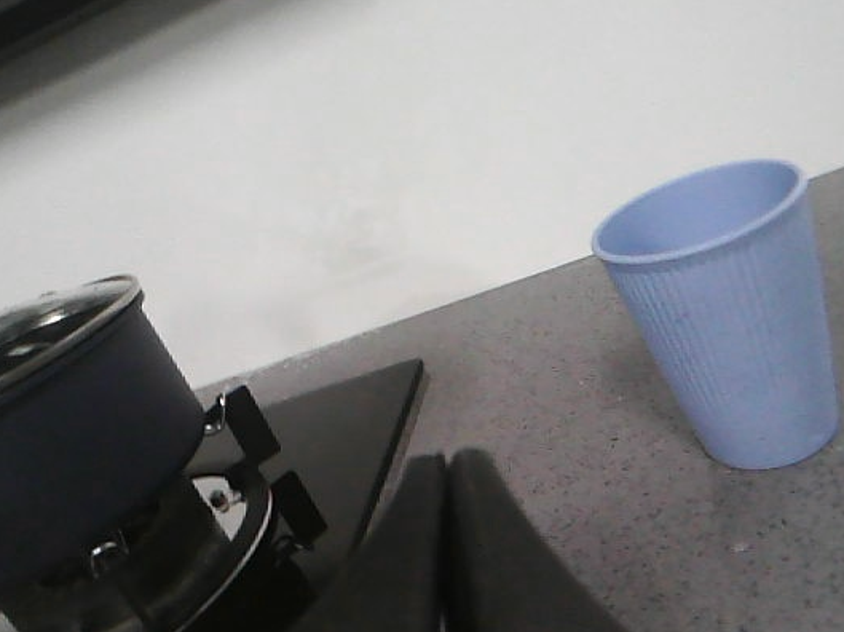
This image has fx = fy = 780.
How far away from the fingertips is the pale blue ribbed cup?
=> 0.194 m.
